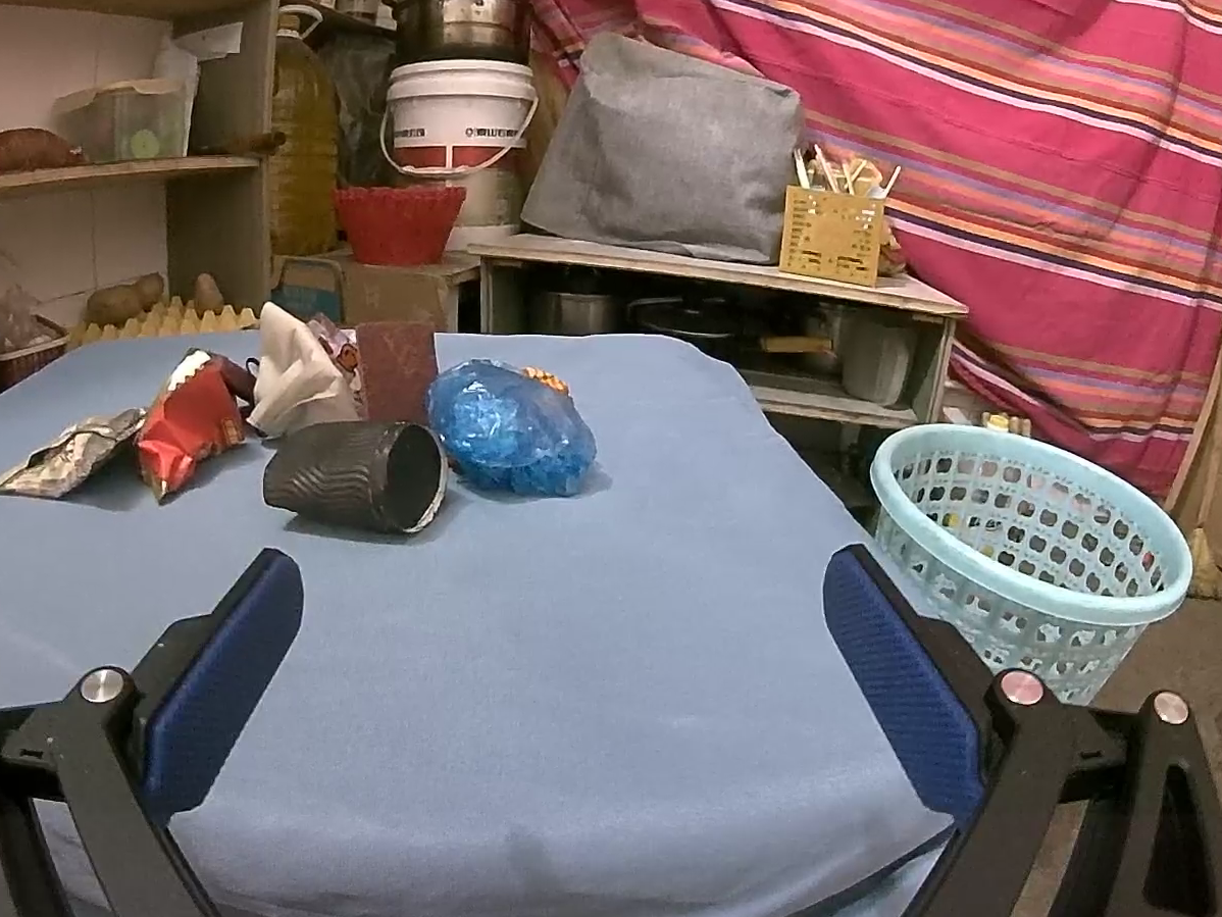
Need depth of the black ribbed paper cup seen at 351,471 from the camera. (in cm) Roughly 29.8 cm.
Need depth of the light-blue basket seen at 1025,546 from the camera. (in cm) Roughly 41.2 cm.
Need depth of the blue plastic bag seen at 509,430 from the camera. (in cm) Roughly 34.8 cm.
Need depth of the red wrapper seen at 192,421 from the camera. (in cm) Roughly 35.4 cm.
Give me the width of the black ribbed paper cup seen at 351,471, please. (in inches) Best guess: 2.2 in.
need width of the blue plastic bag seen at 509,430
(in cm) Roughly 7.1 cm.
